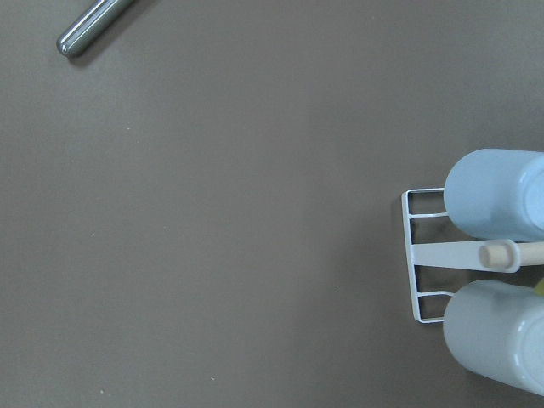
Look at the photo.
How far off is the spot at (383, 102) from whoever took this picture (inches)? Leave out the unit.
16.6
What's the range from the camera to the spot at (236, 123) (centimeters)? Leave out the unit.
41.9
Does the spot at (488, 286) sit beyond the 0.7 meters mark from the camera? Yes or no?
no
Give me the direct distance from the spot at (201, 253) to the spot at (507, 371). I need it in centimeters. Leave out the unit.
27.3
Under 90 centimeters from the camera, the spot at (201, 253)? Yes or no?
yes
